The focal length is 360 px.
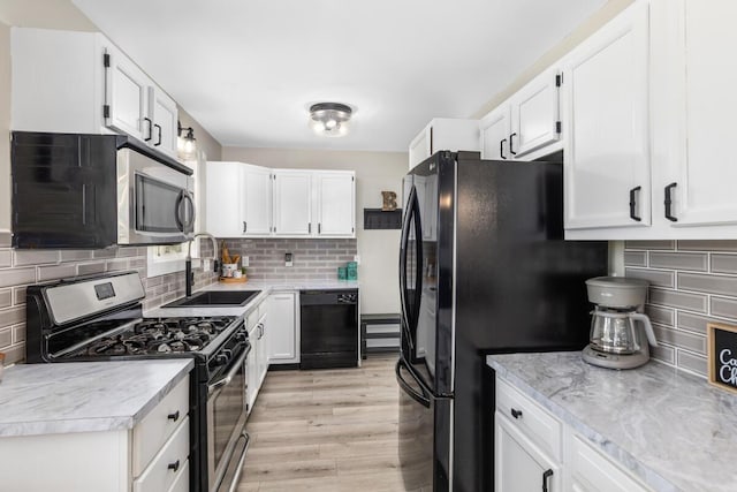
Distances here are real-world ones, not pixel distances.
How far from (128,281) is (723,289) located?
2.64 metres

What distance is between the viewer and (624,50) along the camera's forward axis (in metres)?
1.23

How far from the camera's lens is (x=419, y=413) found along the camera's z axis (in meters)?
1.75

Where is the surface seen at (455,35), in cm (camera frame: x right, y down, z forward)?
(47, -115, 198)

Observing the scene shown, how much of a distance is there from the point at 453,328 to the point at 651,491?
800 mm

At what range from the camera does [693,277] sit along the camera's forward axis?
4.28 ft

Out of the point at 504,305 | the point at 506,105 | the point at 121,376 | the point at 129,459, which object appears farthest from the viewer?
the point at 506,105

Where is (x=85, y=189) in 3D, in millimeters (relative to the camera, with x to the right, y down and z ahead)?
(-1083, -216, 1391)

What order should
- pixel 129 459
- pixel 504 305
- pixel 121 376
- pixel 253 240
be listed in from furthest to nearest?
pixel 253 240, pixel 504 305, pixel 121 376, pixel 129 459

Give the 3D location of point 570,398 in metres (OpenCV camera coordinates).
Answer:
(0.63, 0.48, 1.14)

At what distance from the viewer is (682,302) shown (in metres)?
1.35

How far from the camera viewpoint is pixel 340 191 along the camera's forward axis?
4117mm

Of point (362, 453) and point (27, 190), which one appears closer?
point (27, 190)

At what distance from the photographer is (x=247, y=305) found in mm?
2625

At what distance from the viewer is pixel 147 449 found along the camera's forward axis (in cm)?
111

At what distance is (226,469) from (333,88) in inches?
96.8

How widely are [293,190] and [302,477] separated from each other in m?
2.80

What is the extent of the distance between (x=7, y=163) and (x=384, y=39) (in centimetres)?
180

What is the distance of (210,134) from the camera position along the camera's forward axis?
12.5 feet

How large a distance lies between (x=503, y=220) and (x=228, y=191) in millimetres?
3022

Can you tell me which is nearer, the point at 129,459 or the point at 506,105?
the point at 129,459

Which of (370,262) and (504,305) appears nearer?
(504,305)

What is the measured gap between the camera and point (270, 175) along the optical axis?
4.02m
